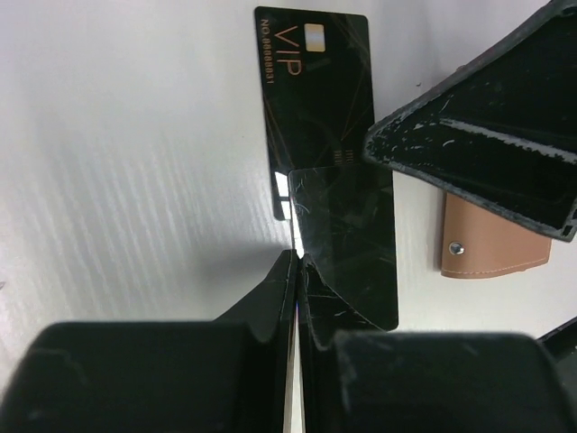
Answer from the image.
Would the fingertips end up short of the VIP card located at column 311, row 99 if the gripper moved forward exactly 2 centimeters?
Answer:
Yep
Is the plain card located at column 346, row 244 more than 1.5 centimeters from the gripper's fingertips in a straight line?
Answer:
Yep
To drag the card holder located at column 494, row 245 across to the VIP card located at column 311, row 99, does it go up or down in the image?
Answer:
Up
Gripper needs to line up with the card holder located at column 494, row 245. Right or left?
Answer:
Right
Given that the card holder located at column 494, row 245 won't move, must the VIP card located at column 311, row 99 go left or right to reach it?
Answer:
Right
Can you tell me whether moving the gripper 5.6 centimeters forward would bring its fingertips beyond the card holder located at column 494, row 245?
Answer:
Yep
